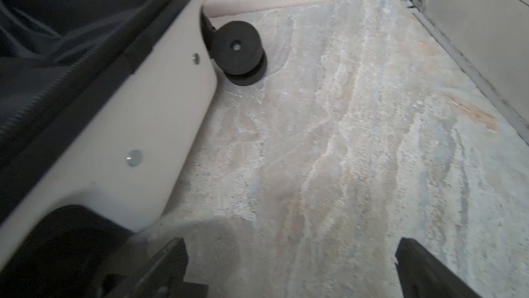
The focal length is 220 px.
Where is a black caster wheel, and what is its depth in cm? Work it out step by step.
Location: (236, 51)
Endpoints: (220, 67), (260, 38)
Size in pixels = √((260 − 220)² + (67 − 38)²) = 49 px
True size ≈ 5.3 cm
Distance = focal length × true size / size in pixels = 220 × 5.3 / 49 = 23.8 cm
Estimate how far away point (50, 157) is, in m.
0.090
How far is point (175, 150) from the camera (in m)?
0.176
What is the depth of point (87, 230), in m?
0.121
